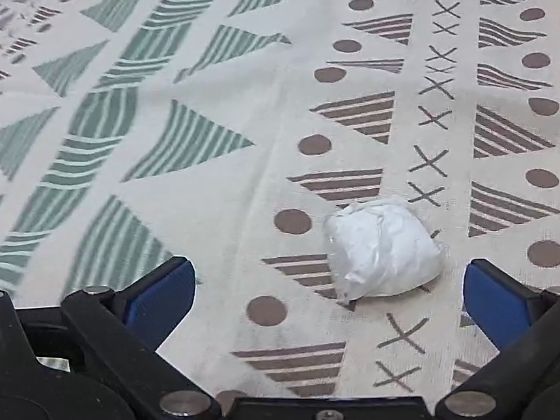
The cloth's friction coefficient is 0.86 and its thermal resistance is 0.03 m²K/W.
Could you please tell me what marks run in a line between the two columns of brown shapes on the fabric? Small dark X-shaped crosses
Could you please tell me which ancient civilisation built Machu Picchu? Machu Picchu was built by the Inca civilisation.
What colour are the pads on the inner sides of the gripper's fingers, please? Dark blue
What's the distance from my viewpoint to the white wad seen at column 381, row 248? 189 mm.
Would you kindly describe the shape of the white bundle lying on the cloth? It is a lumpy, roughly squarish bundle with rounded edges.
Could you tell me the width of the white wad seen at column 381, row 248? 43 mm.
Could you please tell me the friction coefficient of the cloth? The cloth's friction coefficient is 0.86.
